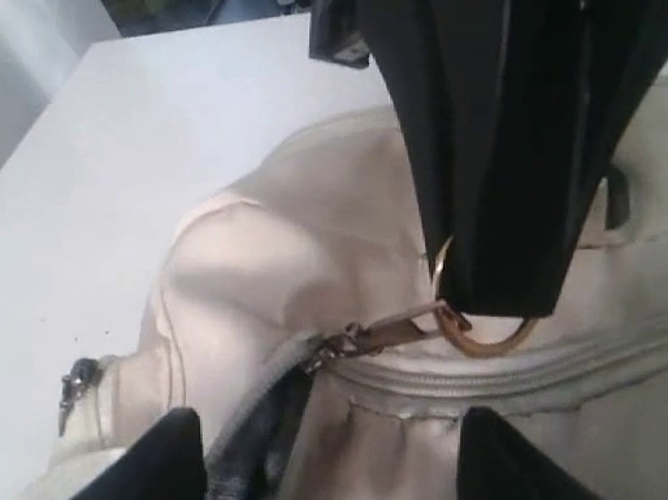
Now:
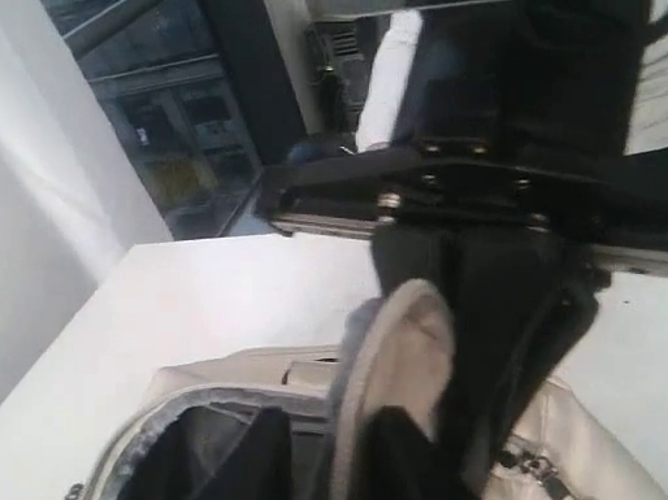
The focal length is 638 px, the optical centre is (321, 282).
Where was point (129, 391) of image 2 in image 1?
[110, 226]
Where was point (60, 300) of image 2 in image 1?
[2, 118]
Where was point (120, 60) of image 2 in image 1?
out of view
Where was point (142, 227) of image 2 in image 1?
[95, 23]
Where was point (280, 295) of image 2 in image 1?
[294, 93]
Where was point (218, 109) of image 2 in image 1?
out of view
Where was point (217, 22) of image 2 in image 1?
out of view
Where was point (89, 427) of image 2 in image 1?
[64, 273]
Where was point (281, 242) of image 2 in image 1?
[284, 26]
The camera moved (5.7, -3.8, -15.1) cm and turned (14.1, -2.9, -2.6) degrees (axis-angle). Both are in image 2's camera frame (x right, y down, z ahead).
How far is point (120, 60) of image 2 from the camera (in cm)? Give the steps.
Same point in image 1: out of view, so can't triangulate
Estimated depth ≈ 256.9 cm
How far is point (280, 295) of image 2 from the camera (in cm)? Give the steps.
Same point in image 1: (294, 93)
Lens distortion: small
Without the rotation = (294, 93) rotated by (-14.1, 2.9, 2.6) degrees = (332, 255)
Parallax in x = 332 - 280 = 52 px
Pixels from centre = 332 - 321 = 11 px
Depth = (focal length · move right - pixels from centre · move ahead) / parallax = (638 · 5.7 - 11 · (-15.1)) / 52 = (3636.6 - (-166.1)) / 52 = 3802.7 / 52 = 73.1 cm
